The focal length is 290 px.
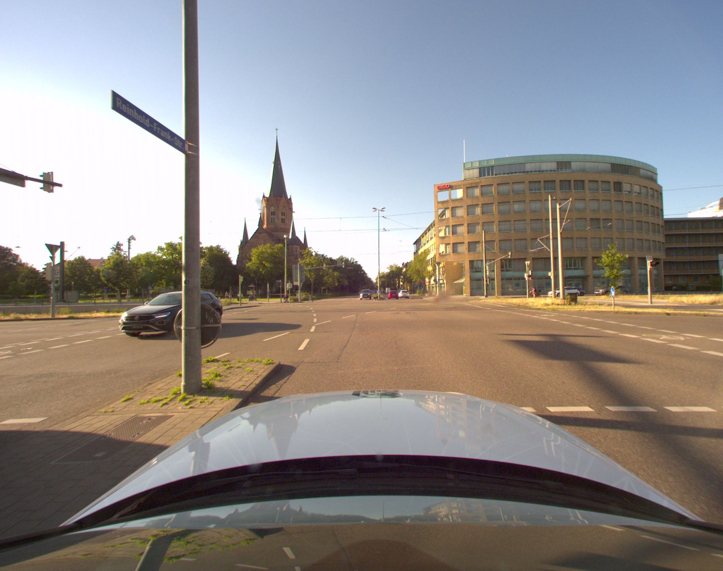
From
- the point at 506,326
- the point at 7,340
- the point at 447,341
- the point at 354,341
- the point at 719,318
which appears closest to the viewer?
the point at 7,340

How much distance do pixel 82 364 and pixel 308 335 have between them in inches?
204

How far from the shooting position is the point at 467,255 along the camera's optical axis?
176ft

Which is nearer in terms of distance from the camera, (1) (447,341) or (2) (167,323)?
(1) (447,341)

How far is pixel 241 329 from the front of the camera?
11.5 m

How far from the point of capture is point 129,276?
49.6 meters

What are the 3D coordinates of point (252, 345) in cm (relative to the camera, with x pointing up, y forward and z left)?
(-163, 807, 299)

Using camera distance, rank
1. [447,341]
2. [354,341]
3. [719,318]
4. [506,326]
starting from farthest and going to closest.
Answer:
[719,318], [506,326], [354,341], [447,341]

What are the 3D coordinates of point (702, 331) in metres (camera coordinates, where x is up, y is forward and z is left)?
(-1.37, 8.25, -10.32)

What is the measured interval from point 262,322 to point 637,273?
68987 mm

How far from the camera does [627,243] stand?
5159 cm

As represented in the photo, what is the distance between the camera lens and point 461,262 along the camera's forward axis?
58.6m

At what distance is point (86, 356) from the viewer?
758 cm

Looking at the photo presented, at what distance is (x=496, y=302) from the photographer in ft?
77.9

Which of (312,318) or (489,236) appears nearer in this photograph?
(312,318)

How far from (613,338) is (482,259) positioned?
48781 mm

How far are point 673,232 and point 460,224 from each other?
53.5 metres

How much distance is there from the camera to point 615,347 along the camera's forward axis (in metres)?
6.34

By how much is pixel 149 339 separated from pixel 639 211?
3011 inches

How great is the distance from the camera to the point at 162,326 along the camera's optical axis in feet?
33.9

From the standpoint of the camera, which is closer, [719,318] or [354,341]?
[354,341]

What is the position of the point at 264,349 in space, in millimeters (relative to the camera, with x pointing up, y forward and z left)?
(-1613, 7398, 2458)

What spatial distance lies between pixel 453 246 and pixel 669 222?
54.3 metres
